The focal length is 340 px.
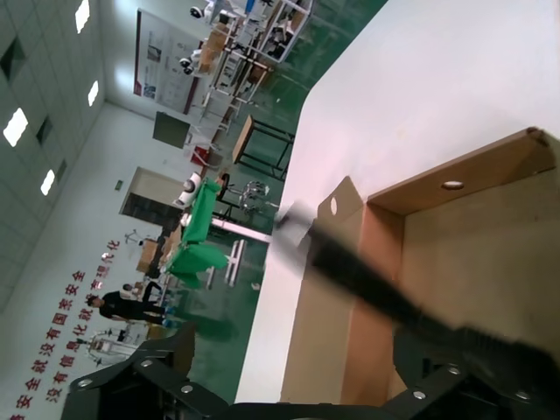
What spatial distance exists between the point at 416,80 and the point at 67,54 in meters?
5.68

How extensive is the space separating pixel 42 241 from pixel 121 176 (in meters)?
1.61

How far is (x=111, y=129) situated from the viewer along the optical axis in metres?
6.11

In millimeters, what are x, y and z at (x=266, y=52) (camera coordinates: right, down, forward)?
(-147, -2054, 4508)

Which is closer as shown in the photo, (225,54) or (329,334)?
(329,334)

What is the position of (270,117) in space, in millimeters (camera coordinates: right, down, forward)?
(-85, -1126, 4289)

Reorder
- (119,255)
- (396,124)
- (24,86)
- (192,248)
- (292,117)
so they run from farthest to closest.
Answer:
(119,255) → (24,86) → (292,117) → (192,248) → (396,124)

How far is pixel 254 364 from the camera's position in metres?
0.64

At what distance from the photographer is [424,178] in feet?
0.99

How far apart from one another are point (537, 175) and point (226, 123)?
5969 mm

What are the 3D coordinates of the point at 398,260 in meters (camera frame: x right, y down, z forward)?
(0.127, 0.055, 0.359)

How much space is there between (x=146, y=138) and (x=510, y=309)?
6646 mm

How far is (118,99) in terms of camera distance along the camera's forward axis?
6.16 metres

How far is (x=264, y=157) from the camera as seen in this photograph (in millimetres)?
4010

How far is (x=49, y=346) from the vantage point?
5.28 metres

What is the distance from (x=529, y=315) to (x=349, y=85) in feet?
1.94

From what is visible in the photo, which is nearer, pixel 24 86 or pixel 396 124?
pixel 396 124

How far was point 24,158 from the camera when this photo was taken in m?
4.61

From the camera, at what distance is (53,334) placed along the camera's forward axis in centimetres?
533.4

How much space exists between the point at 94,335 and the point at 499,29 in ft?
21.09

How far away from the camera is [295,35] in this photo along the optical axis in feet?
13.82

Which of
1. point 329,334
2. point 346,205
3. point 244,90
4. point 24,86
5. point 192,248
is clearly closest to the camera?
point 329,334

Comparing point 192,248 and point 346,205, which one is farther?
point 192,248
